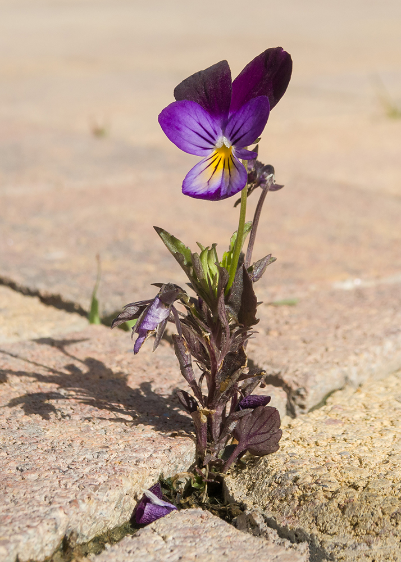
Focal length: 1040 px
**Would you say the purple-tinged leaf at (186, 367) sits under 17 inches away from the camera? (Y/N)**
Y

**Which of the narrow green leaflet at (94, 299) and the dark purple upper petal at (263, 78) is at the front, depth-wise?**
the dark purple upper petal

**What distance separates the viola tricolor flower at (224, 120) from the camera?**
approximately 17.5 centimeters

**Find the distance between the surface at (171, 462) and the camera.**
approximately 19.1 centimeters

